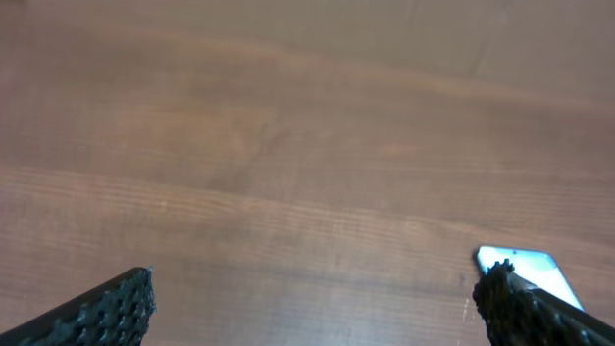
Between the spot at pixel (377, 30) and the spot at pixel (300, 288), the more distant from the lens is the spot at pixel (377, 30).
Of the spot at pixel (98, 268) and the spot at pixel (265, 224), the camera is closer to the spot at pixel (98, 268).
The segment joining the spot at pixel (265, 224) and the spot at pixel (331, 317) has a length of 97 mm.
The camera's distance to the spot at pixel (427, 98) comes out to 518 mm.
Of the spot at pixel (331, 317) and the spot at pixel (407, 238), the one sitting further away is the spot at pixel (407, 238).
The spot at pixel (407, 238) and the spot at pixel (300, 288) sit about 116 mm from each other.
